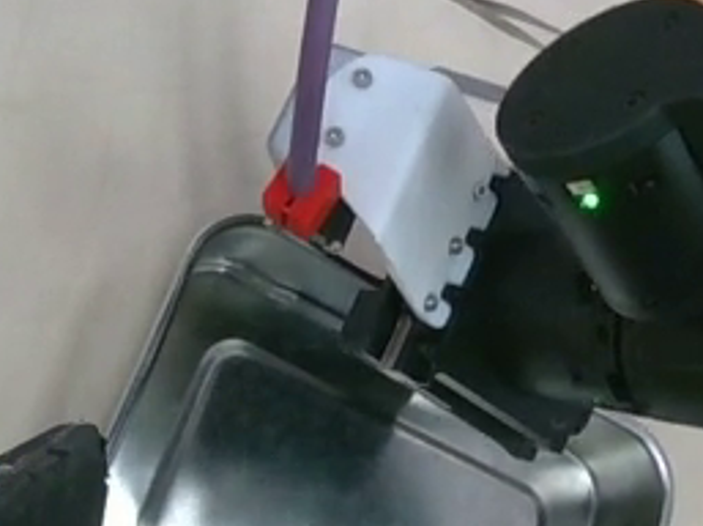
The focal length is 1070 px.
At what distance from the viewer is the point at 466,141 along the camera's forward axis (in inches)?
12.45

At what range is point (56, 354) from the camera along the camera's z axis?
1.284 ft

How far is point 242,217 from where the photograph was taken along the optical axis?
1.399 ft

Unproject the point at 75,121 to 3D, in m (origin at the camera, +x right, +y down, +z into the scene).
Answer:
(-0.105, -0.053, 0.420)

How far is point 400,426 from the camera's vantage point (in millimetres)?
450

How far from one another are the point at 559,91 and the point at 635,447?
25.7 centimetres

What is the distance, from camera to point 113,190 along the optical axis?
0.419 metres

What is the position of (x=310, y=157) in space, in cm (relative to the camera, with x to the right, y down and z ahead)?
(-1.1, -2.9, 30.1)

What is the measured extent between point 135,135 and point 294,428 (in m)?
0.132

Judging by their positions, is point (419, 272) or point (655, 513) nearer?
point (419, 272)

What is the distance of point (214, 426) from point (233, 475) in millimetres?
20

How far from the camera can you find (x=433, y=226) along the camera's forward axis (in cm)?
31.2

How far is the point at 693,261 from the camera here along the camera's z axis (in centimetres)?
24.6

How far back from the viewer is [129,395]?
386mm

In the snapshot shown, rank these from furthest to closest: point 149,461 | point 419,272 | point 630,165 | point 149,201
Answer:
point 149,201
point 149,461
point 419,272
point 630,165

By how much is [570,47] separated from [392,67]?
62 millimetres

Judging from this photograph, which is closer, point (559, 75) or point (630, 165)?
point (630, 165)

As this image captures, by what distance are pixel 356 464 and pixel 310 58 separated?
19.5 cm

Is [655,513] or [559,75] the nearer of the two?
[559,75]

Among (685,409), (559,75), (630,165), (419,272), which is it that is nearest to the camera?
(630,165)

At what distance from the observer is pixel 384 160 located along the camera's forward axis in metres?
0.300

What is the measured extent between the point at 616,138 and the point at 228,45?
266 mm

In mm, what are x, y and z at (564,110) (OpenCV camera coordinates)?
(49, -35, 245)
